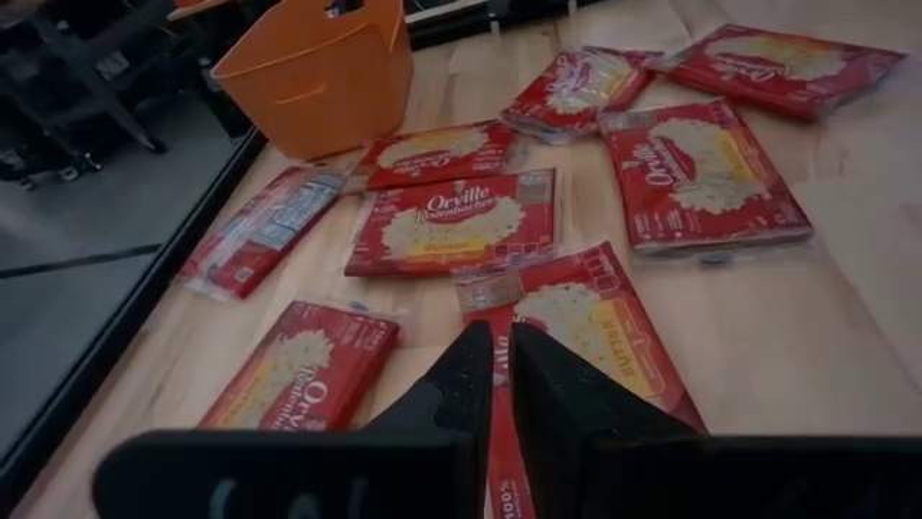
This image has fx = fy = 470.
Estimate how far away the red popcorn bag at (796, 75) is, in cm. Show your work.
Actual size ≈ 16.9 cm
Opposite edges: (669, 55), (869, 88)
Apparent size = √((869 - 669)² + (88 - 55)²) = 203 px
Distance from the camera = focal length · actual size / apparent size = 470 · 16.9 / 203 = 39.1 cm
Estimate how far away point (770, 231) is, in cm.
28.5
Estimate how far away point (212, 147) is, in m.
2.963
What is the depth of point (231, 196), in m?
0.539
